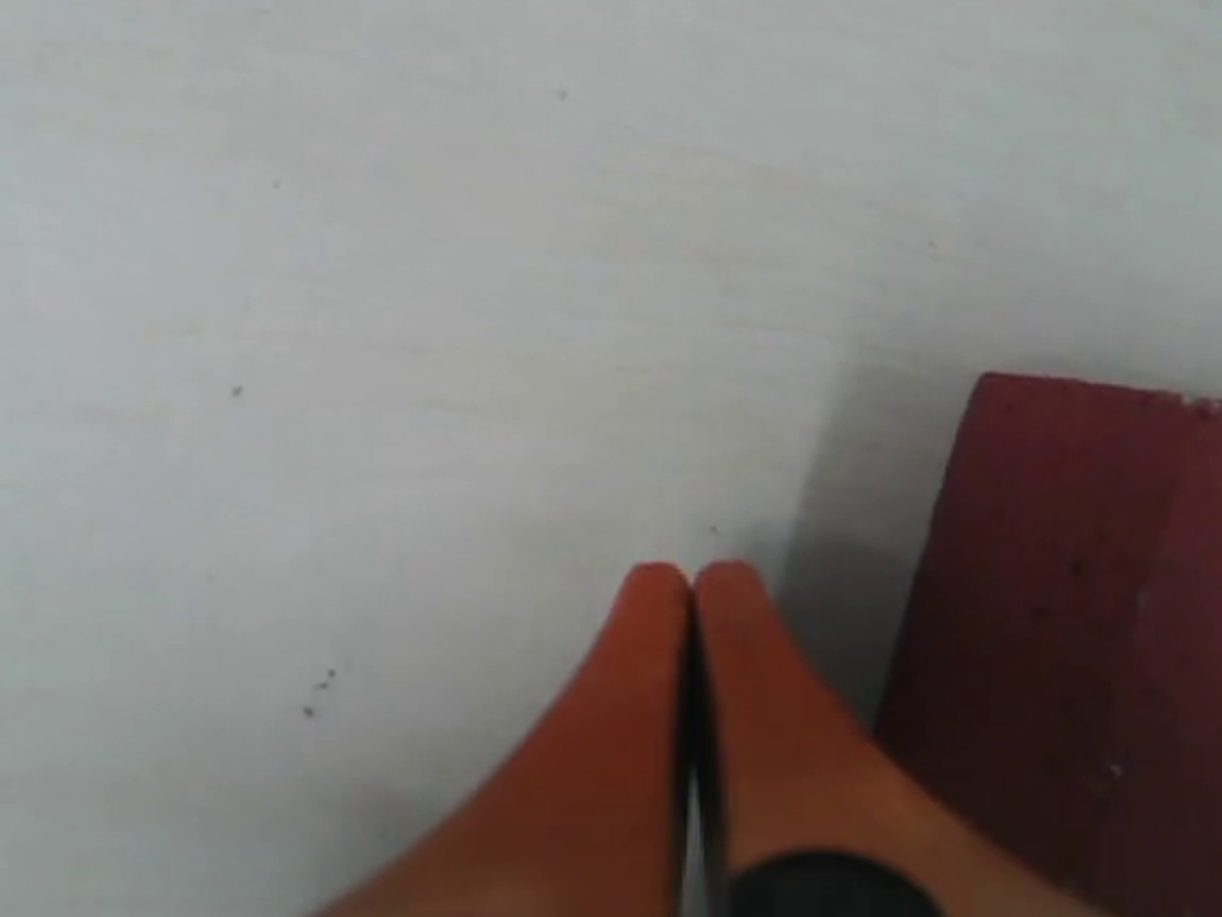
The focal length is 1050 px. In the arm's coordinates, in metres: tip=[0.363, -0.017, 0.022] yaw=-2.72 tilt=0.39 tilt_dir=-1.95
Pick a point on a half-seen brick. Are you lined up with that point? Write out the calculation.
Half-seen brick: at (1152, 651)
Spot straight below the gripper: (627, 571)
Offset right in the picture ~ 0.041 m
Offset up in the picture ~ 0.005 m (measured parallel to the ground, though from here the point appears below the landing spot)
Picture right, in the arm's axes = (cos(yaw), sin(yaw)) = (cos(-2.72), sin(-2.72)) = (-0.912, -0.409)
Picture up, in the arm's axes = (-sin(yaw), cos(yaw)) = (0.409, -0.912)
Move = offset right * picture right + offset up * picture up = 0.041 * (-0.912, -0.409) + 0.005 * (0.409, -0.912) = (-0.035, -0.021) m
Goal = tip + move = (0.363, -0.017) + (-0.035, -0.021) = (0.328, -0.038) m
Length of the move = sqrt((-0.035)**2 + (-0.021)**2) = 0.041 m
Lined up (within 0.02 m)? 0.041 >= 0.02, so no
